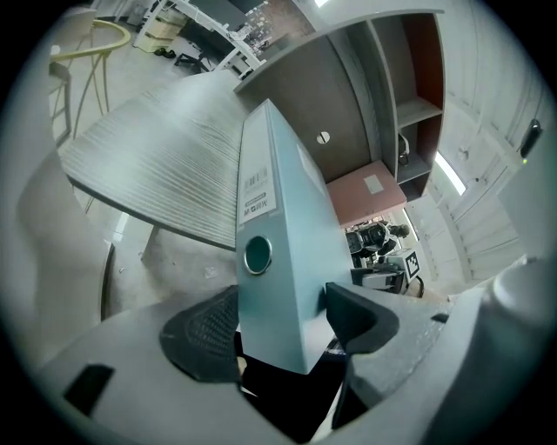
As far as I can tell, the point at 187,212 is 8.6 cm from the camera.
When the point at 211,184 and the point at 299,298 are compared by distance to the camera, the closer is the point at 299,298.
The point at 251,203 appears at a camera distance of 10.4 cm.
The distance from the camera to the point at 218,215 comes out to 10.9 cm.
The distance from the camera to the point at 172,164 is 8.3 cm.
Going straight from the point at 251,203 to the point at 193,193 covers 4.9 cm.
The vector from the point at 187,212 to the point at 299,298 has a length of 9.6 cm.
